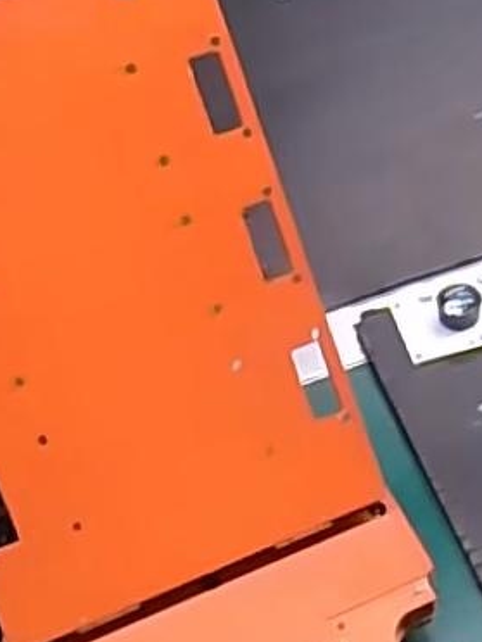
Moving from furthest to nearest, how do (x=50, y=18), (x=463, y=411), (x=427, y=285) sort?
(x=427, y=285)
(x=463, y=411)
(x=50, y=18)

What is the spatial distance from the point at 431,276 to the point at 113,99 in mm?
219

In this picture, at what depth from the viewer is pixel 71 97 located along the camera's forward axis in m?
0.392

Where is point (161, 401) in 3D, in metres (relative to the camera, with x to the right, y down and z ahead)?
(-0.031, 0.032, 0.408)

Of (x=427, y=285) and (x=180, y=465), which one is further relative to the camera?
(x=427, y=285)

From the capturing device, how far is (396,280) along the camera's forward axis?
0.553 meters

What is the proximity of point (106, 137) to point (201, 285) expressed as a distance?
0.218 ft

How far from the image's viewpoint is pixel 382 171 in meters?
0.602

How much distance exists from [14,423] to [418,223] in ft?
0.903

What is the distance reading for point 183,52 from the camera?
1.306 ft

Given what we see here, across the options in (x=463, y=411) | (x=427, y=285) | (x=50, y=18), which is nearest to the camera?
(x=50, y=18)

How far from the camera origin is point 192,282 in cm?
40.6

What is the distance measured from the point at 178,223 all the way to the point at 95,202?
0.105 feet

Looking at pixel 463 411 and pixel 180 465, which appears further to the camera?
pixel 463 411

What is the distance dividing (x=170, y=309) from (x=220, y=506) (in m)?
0.081

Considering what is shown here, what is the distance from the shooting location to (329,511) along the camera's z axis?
42.0 cm

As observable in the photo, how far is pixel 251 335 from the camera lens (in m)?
0.411

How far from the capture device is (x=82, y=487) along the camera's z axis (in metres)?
0.402

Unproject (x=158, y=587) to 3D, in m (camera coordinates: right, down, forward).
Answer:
(-0.033, 0.105, 0.409)

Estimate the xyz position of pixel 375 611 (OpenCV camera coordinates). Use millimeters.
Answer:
(53, 115, 405)

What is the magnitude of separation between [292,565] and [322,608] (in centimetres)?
2.3

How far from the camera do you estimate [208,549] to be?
0.413 metres
